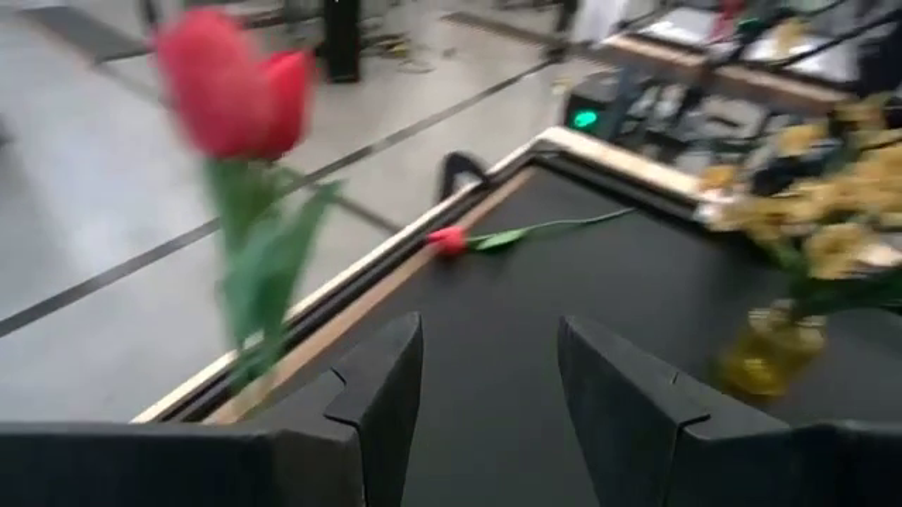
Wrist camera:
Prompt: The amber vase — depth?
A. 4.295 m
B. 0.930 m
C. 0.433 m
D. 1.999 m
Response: C

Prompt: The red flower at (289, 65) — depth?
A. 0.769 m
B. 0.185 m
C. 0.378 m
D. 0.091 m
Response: B

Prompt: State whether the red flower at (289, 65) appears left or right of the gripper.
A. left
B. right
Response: A

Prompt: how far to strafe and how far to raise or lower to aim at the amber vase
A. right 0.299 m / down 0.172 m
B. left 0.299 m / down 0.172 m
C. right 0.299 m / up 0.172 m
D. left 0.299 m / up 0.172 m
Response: A

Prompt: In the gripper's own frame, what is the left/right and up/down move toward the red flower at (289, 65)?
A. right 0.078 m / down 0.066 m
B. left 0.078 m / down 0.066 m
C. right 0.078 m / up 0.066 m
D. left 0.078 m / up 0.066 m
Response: D

